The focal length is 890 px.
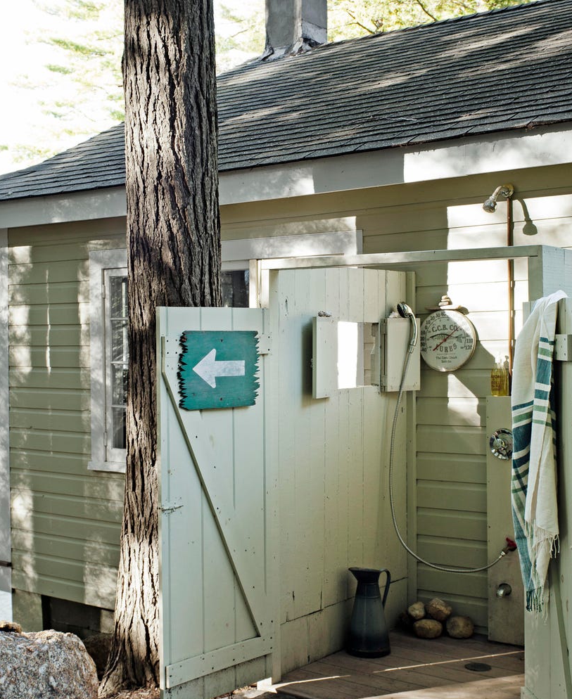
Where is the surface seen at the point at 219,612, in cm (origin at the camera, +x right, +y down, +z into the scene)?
(-32, 126, 423)

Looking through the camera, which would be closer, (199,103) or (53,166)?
(199,103)

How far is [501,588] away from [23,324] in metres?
4.45

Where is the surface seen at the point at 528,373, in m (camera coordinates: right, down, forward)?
(0.96, 0.09, 3.54)

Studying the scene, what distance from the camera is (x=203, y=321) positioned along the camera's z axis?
4.18m

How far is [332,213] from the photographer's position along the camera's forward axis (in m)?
5.79

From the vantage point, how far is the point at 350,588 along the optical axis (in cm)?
511

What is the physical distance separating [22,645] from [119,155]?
468 cm

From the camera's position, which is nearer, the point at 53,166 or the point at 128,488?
the point at 128,488

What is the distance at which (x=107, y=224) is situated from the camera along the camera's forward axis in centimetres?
688

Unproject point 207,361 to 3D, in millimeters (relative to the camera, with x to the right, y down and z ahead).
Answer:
(-366, 55, 4163)

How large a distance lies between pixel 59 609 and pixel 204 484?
3701 millimetres

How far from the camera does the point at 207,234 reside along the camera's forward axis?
15.6ft

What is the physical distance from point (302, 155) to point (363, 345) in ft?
4.11

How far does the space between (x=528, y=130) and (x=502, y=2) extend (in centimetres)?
1339

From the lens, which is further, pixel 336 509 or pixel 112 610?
pixel 112 610

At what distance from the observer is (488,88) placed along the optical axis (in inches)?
219

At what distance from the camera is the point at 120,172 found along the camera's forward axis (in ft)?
22.1

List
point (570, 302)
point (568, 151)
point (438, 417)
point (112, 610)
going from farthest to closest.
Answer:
point (112, 610) → point (438, 417) → point (568, 151) → point (570, 302)

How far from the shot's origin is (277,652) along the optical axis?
454 centimetres

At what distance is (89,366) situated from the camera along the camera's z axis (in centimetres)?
694

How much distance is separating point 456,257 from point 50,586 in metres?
4.84

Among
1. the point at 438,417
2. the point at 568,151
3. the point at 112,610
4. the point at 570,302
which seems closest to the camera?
the point at 570,302
